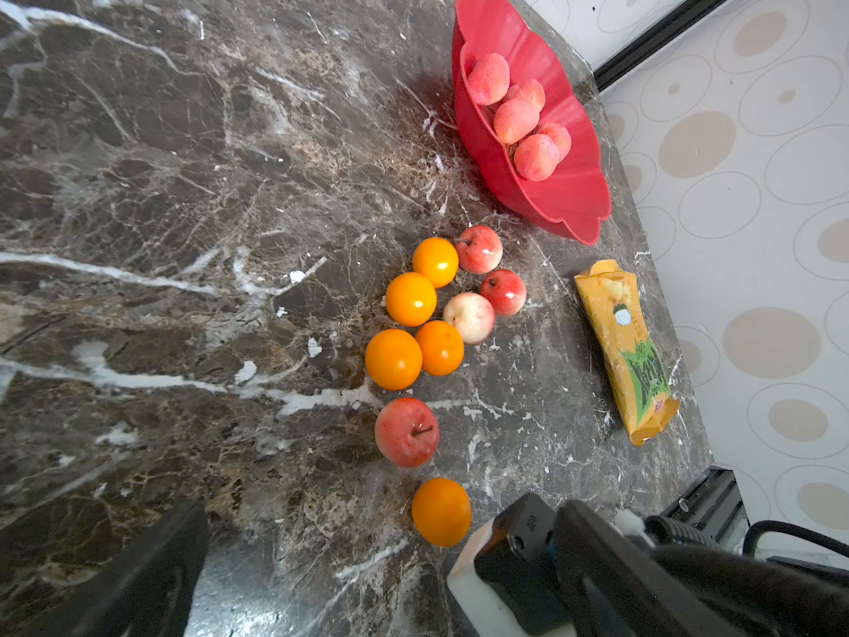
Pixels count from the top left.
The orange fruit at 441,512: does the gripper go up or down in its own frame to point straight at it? down
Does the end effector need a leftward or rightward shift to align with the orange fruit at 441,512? right
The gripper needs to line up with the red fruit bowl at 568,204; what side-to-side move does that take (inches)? right 8.5 inches
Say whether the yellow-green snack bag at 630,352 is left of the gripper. no
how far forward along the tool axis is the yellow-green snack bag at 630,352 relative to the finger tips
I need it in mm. 283 millimetres
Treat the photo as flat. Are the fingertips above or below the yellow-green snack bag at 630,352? below
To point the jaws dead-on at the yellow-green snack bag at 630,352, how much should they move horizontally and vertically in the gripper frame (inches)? right 11.3 inches; down 5.1 inches
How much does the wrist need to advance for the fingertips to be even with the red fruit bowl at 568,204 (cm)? 35.3 centimetres
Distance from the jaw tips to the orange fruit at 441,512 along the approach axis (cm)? 6.4 centimetres
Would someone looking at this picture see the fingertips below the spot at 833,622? no
